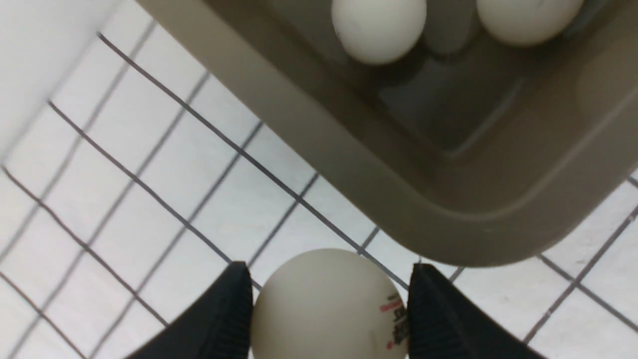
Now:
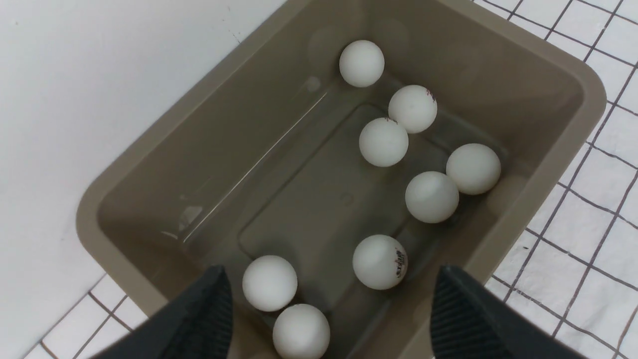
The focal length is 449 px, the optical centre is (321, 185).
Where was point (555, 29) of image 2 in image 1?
out of view
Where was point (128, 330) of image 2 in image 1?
[155, 83]
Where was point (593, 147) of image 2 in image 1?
out of view
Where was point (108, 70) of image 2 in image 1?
out of view
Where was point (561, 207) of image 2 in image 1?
out of view
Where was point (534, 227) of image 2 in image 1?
out of view
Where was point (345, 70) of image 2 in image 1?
out of view
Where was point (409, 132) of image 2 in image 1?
out of view
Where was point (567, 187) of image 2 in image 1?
out of view
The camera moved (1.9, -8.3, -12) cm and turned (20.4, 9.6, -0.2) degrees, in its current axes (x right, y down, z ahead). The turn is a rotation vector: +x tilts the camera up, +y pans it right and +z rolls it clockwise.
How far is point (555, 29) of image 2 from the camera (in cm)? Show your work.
Match in image 1: out of view, so can't triangulate
Depth by eye ≈ 44.7 cm
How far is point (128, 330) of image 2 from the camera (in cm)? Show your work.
Match in image 1: (155, 83)
Lens distortion: small
Without the rotation = (155, 83) rotated by (-20.4, -9.6, 0.2) degrees = (66, 243)
Disparity in y = 243 − 330 = -87 px
Pixels from centre = 243 − 185 = 58 px
Depth = (focal length × move down − pixels from centre × move ahead) ÷ disparity = (449 × (-8.3) − 58 × (-12)) ÷ (-87) = (-3726.7 − (-696)) ÷ (-87) = -3030.7 ÷ (-87) = 34.8 cm
